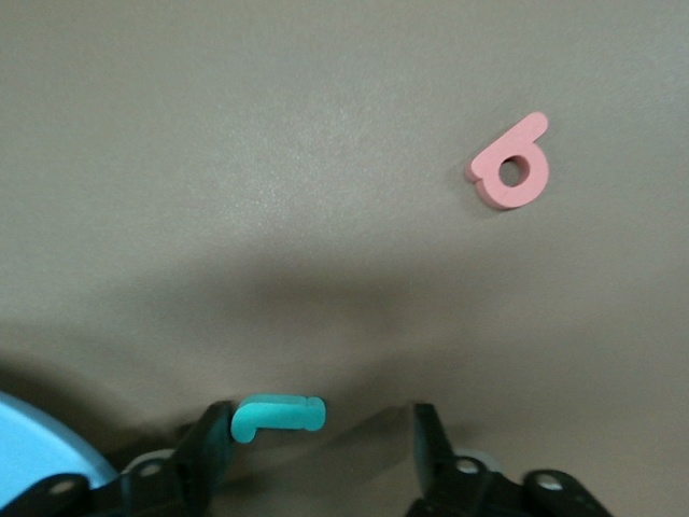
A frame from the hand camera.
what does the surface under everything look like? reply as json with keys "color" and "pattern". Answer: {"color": "grayish beige", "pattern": "plain"}
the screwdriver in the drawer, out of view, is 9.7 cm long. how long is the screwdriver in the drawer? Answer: the screwdriver is 9.7 cm long.
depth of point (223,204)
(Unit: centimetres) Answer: Looks like 14.7 centimetres.
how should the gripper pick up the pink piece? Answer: gently, by its outer edges
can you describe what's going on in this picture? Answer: a black two-fingered gripper reaches in from the bottom over a plain grayish surface, with a small teal piece next to its left finger. a pink piece shaped like a b or a 6 lies toward the upper right. part of a rounded light blue object shows in the lower left corner.
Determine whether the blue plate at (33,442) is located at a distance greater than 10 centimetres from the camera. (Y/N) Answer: Y
